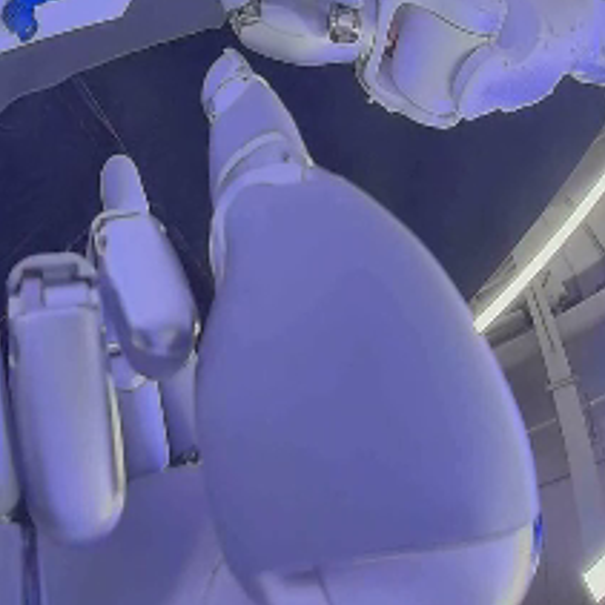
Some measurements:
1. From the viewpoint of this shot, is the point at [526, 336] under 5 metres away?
yes
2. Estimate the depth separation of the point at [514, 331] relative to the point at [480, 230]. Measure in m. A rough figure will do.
1.62
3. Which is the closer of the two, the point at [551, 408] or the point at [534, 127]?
point at [534, 127]
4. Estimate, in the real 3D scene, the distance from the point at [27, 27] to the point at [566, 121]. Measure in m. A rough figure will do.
1.52
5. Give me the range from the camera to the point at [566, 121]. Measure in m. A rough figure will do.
1.15
